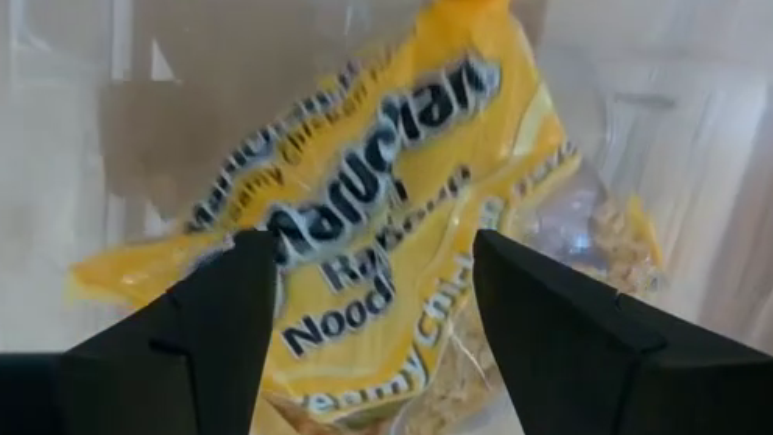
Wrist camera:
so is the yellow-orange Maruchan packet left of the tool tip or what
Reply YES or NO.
NO.

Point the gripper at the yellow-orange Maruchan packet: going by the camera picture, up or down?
Up, as the camera sees it.

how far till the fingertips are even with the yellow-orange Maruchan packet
About 0.011 m along the axis.

